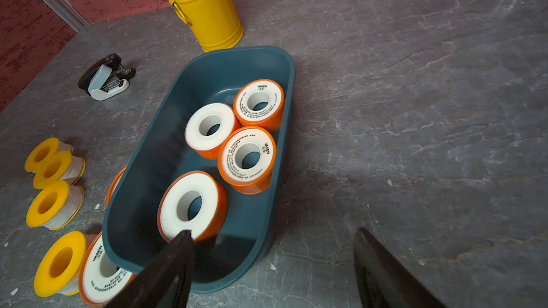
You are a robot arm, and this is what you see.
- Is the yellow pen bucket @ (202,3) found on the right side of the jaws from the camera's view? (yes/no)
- no
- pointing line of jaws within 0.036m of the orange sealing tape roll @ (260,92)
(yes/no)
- yes
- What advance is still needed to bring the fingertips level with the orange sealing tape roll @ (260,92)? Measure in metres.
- 0.21m along the approach axis.
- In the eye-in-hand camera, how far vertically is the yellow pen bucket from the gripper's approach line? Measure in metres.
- 0.10m up relative to the gripper axis.
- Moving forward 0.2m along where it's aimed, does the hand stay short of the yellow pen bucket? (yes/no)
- yes
